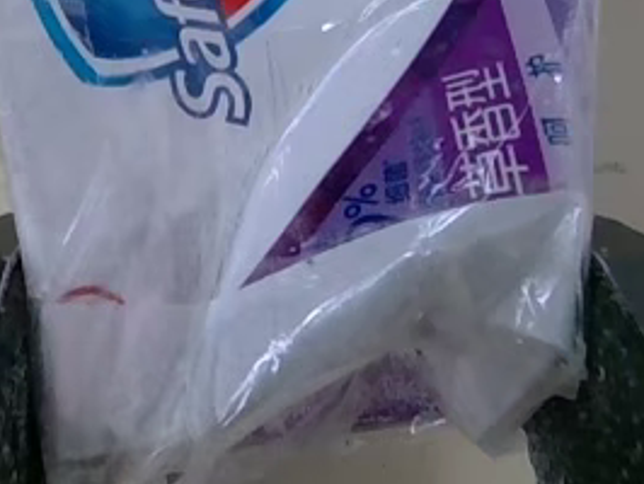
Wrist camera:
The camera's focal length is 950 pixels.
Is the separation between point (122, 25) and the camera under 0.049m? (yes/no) no
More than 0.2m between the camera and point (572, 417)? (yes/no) no
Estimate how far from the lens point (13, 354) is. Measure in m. 0.073m
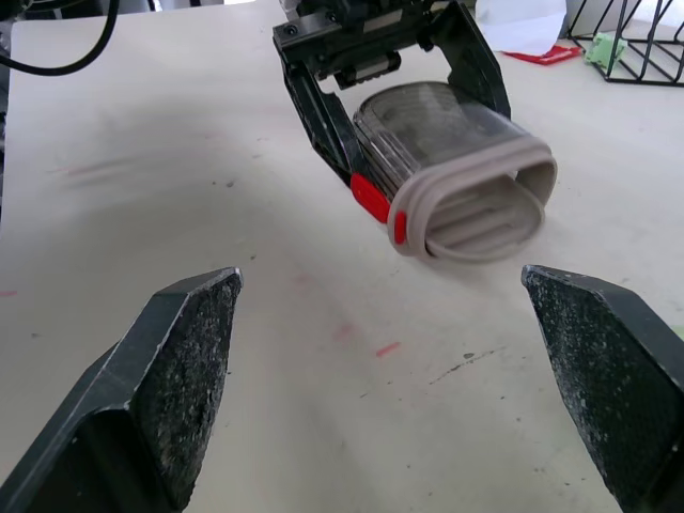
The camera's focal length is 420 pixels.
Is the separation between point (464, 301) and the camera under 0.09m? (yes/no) no
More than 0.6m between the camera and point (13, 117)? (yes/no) no
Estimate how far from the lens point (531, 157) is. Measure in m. 0.166m
